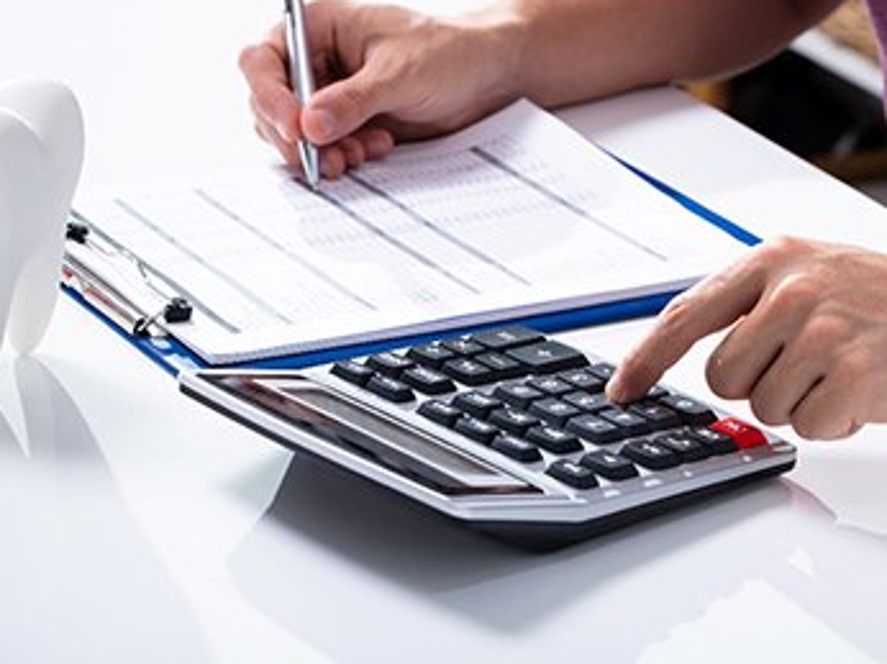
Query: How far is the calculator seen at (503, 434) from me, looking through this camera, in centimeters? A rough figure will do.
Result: It's roughly 138 centimeters from the lens.
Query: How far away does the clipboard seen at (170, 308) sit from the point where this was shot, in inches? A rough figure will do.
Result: I'd say 59 inches.
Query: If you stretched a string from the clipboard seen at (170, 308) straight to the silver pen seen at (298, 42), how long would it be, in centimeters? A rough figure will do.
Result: Straight line: 23 centimeters.
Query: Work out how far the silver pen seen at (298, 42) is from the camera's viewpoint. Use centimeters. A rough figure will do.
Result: The depth is 169 centimeters.
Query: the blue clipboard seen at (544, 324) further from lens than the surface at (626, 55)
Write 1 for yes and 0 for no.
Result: 0
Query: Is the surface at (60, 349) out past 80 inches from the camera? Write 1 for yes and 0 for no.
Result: 0
